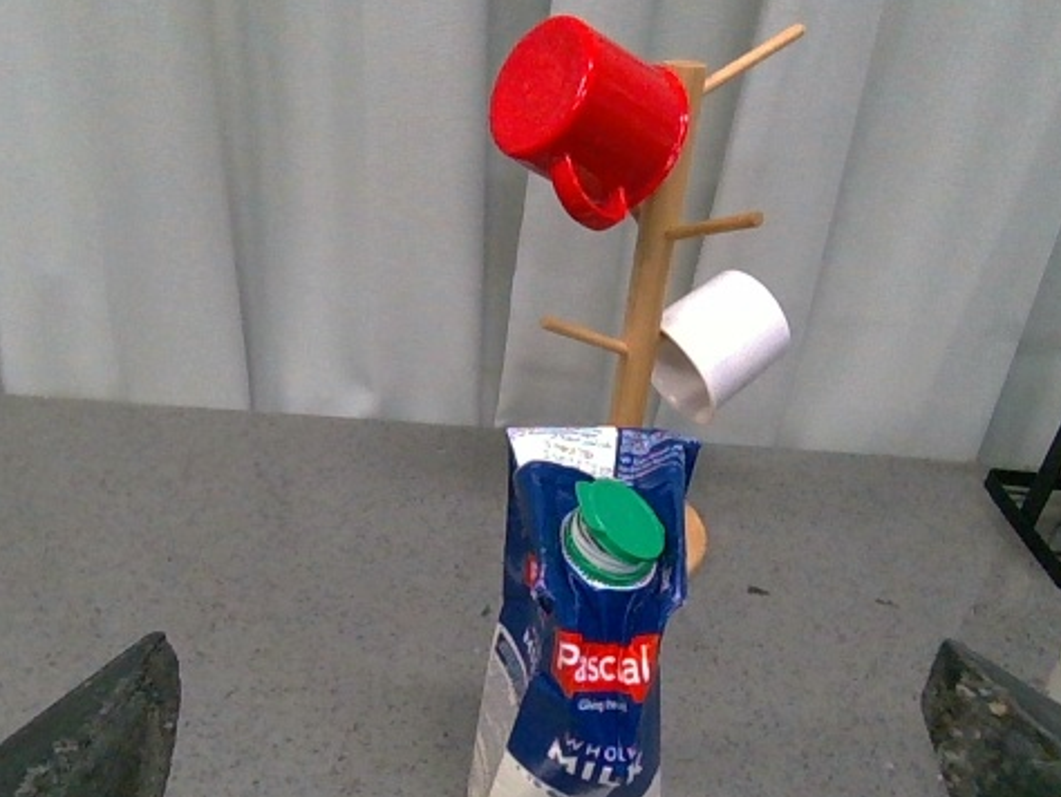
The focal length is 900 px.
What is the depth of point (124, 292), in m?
0.67
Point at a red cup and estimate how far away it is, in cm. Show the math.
Pixel: (585, 92)
Edge pixels: (517, 45), (664, 182)
Size in the image = √((664 - 517)² + (182 - 45)²) = 201 px
Actual size ≈ 9.5 cm
Depth = focal length × actual size / size in the image = 900 × 9.5 / 201 = 42.5 cm
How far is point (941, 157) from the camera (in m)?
0.59
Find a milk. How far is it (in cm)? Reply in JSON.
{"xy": [571, 735], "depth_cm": 27.7}
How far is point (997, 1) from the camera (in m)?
0.54
